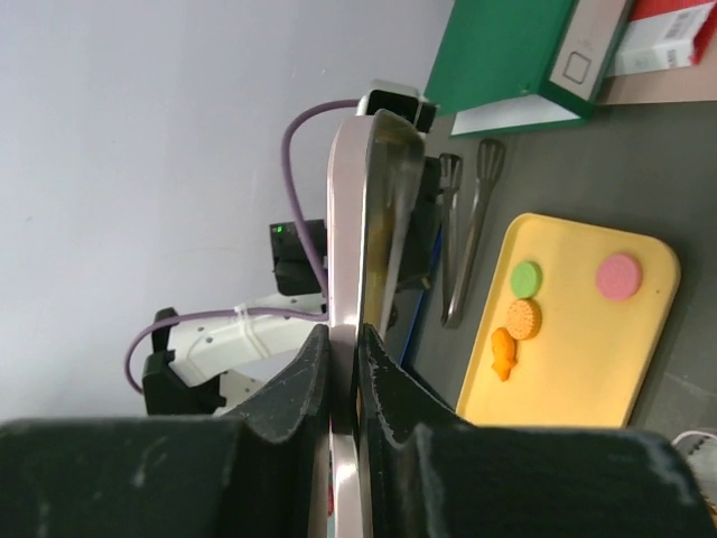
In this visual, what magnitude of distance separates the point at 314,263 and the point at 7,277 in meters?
0.680

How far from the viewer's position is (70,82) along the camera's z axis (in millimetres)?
705

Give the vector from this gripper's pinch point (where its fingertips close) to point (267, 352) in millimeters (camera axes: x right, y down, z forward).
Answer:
(-92, 63, 311)

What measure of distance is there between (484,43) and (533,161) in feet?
0.498

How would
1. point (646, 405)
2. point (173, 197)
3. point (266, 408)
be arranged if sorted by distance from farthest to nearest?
point (173, 197), point (646, 405), point (266, 408)

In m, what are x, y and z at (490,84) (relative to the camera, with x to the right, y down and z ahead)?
(0.142, -0.203, 0.471)

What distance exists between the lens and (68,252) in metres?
0.772

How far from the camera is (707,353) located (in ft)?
1.101

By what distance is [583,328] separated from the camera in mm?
440

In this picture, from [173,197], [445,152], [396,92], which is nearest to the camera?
[396,92]

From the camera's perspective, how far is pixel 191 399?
467 millimetres

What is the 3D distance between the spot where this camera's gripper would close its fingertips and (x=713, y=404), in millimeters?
334

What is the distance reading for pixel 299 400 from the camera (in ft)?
0.274

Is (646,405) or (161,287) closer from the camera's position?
(646,405)

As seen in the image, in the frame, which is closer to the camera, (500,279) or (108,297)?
(500,279)

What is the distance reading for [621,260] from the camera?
15.99 inches

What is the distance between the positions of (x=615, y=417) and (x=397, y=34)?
75.5cm

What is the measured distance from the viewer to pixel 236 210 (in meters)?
0.838

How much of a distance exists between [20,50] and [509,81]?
73.4 centimetres

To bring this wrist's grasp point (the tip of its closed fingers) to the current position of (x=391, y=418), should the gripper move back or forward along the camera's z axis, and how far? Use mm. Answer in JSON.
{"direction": "back", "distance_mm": 75}

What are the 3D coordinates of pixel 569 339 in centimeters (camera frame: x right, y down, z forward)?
(21.9, 6.9, 45.3)

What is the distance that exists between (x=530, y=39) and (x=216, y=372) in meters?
0.458

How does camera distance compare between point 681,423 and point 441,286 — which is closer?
point 681,423

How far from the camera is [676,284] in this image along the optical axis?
14.03 inches

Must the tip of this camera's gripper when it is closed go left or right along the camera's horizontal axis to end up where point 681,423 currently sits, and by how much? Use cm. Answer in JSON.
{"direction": "right", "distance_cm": 26.2}

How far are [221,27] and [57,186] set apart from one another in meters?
0.390

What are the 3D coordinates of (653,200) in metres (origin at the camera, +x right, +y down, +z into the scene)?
(0.266, -0.065, 0.391)
